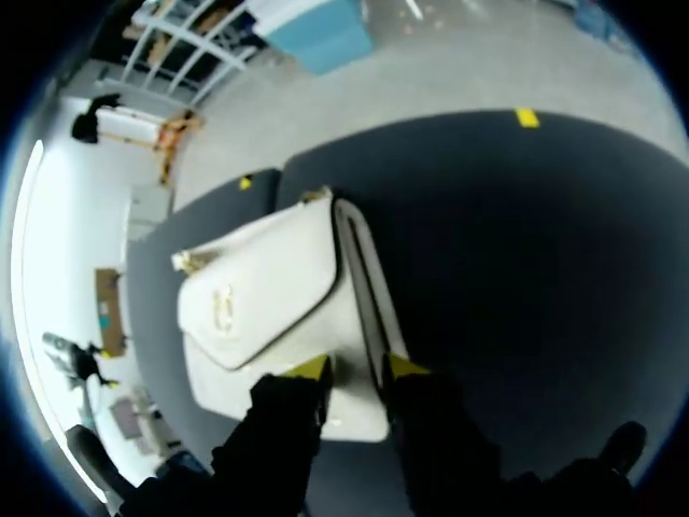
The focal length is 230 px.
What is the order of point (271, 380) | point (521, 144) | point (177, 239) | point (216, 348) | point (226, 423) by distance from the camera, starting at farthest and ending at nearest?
point (177, 239) > point (226, 423) > point (216, 348) > point (521, 144) > point (271, 380)

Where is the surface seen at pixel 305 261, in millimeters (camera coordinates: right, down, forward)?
(-24, -3, 107)

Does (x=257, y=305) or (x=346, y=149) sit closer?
(x=257, y=305)

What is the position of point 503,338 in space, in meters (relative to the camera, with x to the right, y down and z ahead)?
(0.090, 0.043, 0.113)

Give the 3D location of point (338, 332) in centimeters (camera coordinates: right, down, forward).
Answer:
(-0.7, 3.0, 10.2)

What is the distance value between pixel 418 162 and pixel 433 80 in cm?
116.2

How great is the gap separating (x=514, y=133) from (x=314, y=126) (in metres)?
1.251

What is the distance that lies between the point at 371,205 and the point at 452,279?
7.3cm

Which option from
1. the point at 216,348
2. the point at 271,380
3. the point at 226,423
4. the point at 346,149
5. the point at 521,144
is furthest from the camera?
the point at 226,423

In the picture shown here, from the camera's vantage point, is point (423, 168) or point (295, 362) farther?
point (423, 168)

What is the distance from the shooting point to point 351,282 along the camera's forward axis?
4.02 inches

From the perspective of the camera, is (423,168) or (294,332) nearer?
(294,332)

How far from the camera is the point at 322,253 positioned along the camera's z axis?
0.341 feet

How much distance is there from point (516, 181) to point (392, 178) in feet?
0.277

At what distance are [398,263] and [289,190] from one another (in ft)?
0.383

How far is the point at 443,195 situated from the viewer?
13.2 centimetres

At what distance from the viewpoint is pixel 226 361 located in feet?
0.421

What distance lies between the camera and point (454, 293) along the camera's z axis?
5.03 inches

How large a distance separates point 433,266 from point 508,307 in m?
0.054

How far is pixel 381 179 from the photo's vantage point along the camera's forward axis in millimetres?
151

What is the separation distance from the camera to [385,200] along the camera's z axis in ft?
0.488

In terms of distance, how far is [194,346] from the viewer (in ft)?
0.513

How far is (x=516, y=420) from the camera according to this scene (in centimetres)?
10.1
